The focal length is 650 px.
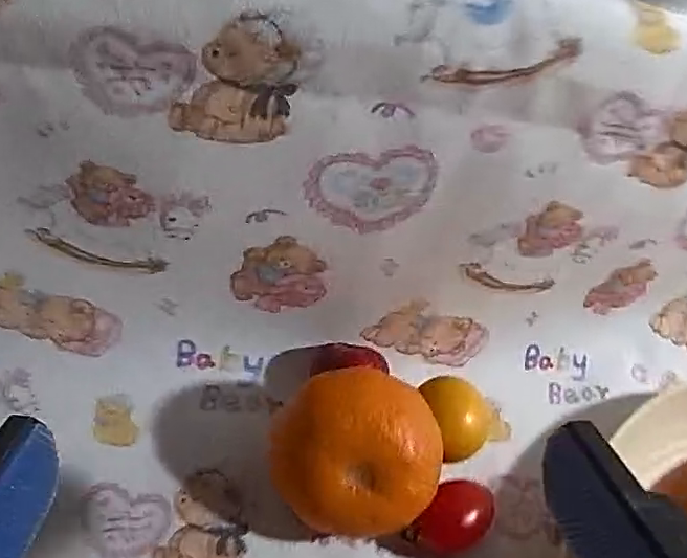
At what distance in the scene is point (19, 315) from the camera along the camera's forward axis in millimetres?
194

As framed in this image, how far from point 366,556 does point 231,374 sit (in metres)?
0.077

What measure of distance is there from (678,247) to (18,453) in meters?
0.221

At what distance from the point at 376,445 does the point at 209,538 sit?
2.44 inches

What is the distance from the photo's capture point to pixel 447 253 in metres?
0.198

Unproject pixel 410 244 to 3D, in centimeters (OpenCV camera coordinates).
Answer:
(2.0, -1.0, 19.3)

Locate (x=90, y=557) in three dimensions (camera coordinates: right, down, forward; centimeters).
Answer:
(-7.5, 8.5, 17.1)

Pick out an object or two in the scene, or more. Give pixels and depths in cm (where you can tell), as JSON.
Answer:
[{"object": "orange", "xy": [355, 466], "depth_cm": 16.8}, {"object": "red cherry tomato", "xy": [455, 517], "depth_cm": 18.7}, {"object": "red fruit", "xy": [339, 359]}, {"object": "small yellow fruit", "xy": [455, 415], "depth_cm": 20.1}]

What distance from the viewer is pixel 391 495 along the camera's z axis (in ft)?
0.557

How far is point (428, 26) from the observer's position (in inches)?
5.35

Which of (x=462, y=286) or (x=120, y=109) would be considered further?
(x=462, y=286)

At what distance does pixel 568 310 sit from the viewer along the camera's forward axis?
0.783 ft

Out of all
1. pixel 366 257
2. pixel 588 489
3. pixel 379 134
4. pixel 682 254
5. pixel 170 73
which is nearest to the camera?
pixel 588 489

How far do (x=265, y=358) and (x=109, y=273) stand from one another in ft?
0.207

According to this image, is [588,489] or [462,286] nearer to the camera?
[588,489]

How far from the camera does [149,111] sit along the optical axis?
0.471 feet

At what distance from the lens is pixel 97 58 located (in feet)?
0.427

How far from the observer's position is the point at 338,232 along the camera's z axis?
0.186m
